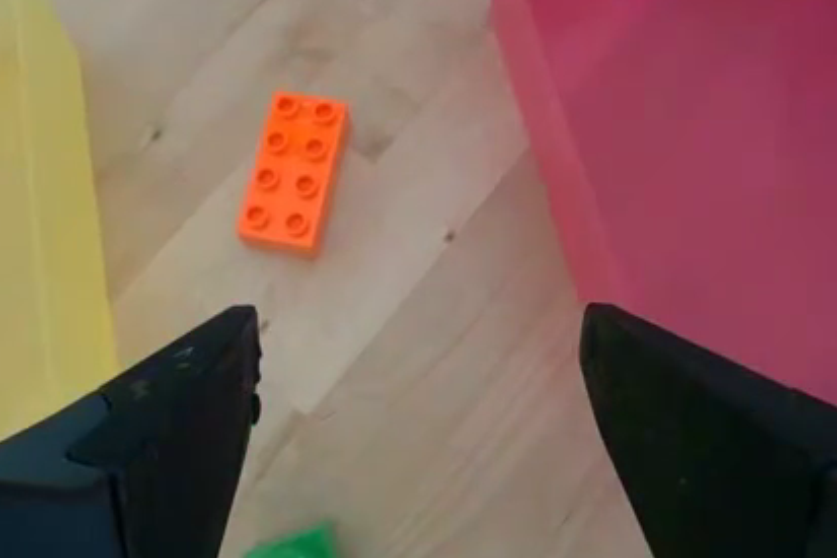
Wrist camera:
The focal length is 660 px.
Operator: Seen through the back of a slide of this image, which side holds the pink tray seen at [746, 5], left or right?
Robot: left
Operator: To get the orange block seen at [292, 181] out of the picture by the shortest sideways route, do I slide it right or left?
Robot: left
